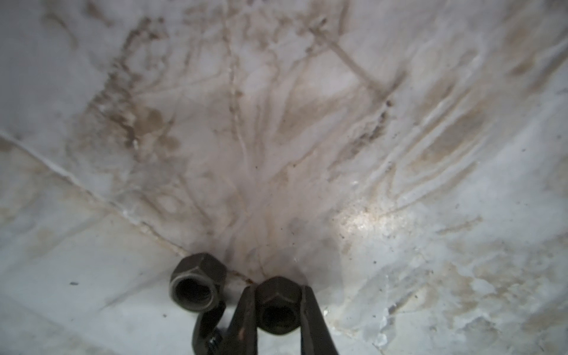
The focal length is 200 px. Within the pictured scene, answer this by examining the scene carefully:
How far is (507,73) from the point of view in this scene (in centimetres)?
6.7

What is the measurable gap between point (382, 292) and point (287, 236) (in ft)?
0.179

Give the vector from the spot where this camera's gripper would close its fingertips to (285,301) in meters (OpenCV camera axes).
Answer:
(0.003, -0.005, -0.009)

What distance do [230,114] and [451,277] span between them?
4.68 inches

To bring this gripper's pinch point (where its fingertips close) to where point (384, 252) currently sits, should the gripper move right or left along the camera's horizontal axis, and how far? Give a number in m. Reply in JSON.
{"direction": "right", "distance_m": 0.047}

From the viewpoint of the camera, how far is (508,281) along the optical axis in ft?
0.306

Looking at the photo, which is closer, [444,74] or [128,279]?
[444,74]

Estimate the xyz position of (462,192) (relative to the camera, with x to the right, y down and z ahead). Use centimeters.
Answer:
(7.3, 0.2, 8.0)

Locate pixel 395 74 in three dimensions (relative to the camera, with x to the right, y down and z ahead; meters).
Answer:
(0.039, -0.035, 0.067)

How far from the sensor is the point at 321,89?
6.9cm

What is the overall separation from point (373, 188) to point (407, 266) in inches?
1.63

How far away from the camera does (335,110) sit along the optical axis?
71mm

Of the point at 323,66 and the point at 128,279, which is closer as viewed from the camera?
the point at 323,66

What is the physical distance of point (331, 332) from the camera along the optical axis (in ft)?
0.346

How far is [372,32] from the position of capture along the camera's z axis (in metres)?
0.063

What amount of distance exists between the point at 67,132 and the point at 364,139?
0.110m

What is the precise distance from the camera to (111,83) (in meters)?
0.069

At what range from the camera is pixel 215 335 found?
0.305 ft

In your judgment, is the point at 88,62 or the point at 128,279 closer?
the point at 88,62

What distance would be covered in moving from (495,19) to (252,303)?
123 mm

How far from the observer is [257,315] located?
8.7 centimetres

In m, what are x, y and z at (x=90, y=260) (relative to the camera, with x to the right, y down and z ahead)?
(-0.089, 0.032, 0.093)

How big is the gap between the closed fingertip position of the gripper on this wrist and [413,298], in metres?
0.066

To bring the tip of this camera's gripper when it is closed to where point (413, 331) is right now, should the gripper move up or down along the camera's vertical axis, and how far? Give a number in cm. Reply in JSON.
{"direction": "down", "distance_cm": 2.0}
